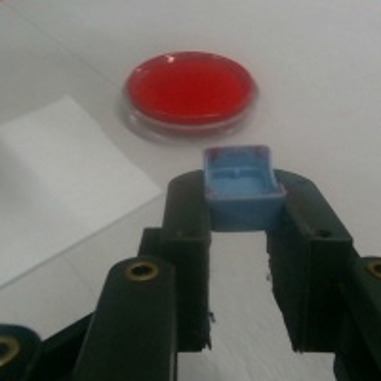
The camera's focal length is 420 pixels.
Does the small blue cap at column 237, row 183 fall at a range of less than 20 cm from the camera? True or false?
true
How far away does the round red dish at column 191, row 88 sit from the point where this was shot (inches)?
It's about 9.6 in away.
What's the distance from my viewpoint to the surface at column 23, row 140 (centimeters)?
23.2 cm or so.
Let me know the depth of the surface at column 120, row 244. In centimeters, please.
The camera is 18.0 cm from the surface at column 120, row 244.
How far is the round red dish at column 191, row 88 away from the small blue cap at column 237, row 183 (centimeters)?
Close to 16.3 cm.
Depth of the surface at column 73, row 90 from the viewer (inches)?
10.5 in from the camera.
